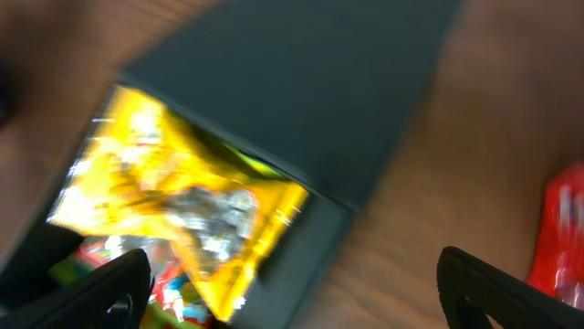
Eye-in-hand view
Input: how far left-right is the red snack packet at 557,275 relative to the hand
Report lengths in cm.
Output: right 18.6
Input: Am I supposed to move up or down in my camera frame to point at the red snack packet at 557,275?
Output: down
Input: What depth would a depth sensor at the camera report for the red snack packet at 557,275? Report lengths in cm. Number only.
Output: 20.4
